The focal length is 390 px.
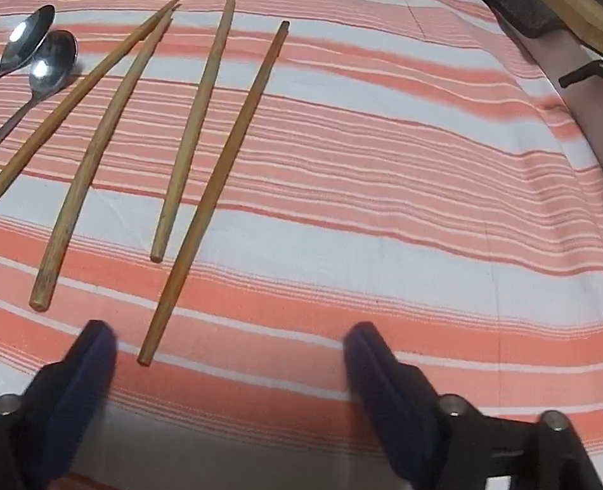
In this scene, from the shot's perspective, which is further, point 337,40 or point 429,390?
point 337,40

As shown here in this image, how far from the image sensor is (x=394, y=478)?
0.343 ft

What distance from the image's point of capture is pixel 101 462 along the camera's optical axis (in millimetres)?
92

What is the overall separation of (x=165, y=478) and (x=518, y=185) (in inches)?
8.19

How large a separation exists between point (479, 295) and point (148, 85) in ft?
0.645

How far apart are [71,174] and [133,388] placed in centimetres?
10.2

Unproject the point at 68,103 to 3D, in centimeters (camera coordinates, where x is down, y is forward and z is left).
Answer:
(-7.6, 17.2, 12.3)

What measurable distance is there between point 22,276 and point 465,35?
35.8cm

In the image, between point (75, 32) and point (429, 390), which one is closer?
point (429, 390)

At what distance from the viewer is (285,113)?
192mm

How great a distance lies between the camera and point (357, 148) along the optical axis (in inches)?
7.24

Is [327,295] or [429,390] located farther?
[327,295]

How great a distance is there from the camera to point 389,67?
0.234 m

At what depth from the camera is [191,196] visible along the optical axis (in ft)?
0.502

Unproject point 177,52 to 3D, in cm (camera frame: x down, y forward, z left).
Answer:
(-12.2, 21.5, 7.5)

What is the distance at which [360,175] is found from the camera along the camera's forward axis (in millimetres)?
174

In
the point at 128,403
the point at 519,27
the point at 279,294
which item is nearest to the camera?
the point at 128,403

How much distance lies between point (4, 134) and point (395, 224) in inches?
7.91

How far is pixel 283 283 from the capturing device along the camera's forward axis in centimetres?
13.8

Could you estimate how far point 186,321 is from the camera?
0.405 feet

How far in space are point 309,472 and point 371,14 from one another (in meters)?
0.321

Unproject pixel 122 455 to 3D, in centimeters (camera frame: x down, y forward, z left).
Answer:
(6.4, 9.5, 5.0)

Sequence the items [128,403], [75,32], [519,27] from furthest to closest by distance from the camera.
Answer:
[519,27] → [75,32] → [128,403]
